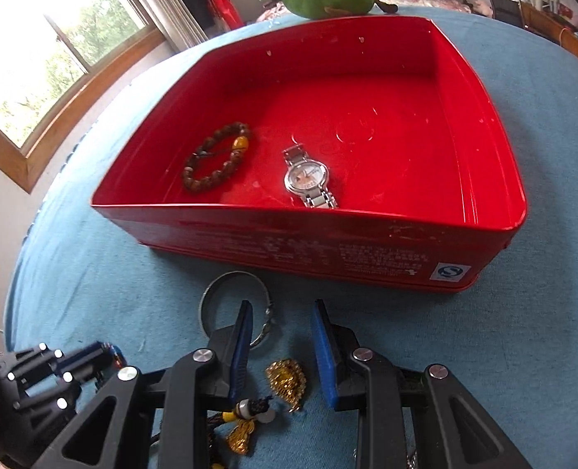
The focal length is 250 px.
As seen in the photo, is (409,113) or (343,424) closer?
(343,424)

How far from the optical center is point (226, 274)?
6.25 inches

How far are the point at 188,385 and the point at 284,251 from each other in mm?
71

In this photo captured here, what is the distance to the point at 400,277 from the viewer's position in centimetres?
10.7

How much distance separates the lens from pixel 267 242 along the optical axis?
11.1 centimetres

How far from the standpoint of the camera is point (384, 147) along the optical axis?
17.0 cm

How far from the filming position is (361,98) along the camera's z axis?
20.5 cm

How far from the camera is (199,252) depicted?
0.16 metres

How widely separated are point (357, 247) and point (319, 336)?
0.04m

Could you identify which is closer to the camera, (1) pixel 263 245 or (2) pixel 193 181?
(1) pixel 263 245

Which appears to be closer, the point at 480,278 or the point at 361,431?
the point at 361,431

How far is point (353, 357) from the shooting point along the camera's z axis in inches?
3.06

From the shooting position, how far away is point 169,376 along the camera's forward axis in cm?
6.9

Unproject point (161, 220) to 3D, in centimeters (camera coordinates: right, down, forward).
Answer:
(-6.8, -0.8, 12.3)

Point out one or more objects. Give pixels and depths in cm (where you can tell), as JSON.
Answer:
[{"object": "brown bead bracelet", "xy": [215, 156]}, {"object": "red tin", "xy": [323, 245], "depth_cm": 9.9}, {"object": "silver watch", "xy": [307, 178], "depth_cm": 16.8}, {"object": "gold pendant", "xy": [286, 381], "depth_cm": 11.6}, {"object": "silver bangle", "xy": [215, 286]}]

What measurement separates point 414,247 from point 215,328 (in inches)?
4.82

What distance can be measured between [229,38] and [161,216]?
1.993 feet

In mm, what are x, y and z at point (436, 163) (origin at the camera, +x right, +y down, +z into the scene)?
(103, -50, 151)
